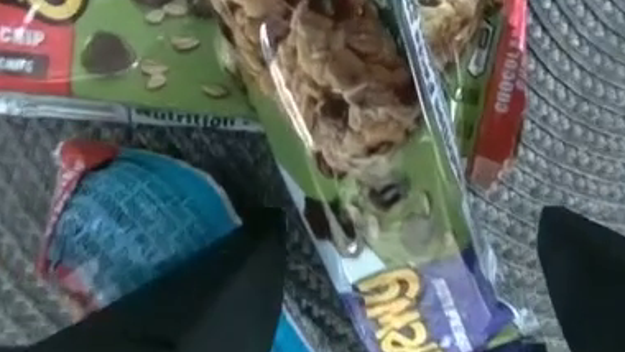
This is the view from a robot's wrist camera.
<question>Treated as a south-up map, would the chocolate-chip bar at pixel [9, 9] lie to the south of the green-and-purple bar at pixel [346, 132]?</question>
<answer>Yes</answer>
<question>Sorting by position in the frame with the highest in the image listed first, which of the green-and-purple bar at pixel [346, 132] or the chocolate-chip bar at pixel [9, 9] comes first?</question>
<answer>The chocolate-chip bar</answer>
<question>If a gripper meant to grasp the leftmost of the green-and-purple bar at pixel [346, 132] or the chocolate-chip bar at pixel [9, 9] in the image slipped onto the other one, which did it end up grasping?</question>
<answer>The green-and-purple bar</answer>
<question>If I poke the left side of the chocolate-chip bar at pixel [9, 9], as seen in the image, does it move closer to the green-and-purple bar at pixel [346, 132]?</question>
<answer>Yes</answer>
